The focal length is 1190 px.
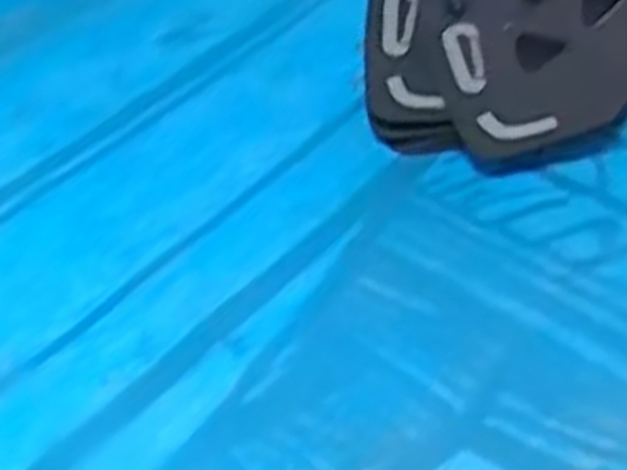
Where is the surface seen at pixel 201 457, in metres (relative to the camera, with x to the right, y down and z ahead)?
(-0.039, 0.079, 0.439)

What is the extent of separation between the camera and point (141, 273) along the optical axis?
20.84 inches

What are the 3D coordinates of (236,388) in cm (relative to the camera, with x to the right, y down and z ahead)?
(-2.8, 5.8, 46.1)

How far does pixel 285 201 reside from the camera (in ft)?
1.779

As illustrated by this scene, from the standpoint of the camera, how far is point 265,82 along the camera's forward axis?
61.9cm

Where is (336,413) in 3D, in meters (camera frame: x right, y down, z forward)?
(0.009, 0.065, 0.443)

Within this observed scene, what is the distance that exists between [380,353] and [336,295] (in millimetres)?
40

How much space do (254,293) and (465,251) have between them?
8.9cm

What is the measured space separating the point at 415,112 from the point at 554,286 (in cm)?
12.3

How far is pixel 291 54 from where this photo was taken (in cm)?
63.4

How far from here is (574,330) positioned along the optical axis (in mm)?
455

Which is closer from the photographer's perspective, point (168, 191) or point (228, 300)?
point (228, 300)

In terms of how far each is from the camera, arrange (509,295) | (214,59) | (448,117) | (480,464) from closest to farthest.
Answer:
(480,464) → (509,295) → (448,117) → (214,59)

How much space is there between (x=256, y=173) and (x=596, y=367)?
7.70 inches

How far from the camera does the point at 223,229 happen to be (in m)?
0.537

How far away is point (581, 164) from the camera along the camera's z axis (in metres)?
0.535

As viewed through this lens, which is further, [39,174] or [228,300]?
[39,174]

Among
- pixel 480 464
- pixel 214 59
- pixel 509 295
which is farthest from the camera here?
pixel 214 59

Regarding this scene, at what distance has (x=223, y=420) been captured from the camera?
45.1cm

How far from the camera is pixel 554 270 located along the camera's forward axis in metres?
0.479

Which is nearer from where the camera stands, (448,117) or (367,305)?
(367,305)

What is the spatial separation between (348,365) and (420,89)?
15.7 cm

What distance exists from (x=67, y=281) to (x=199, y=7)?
0.239 m
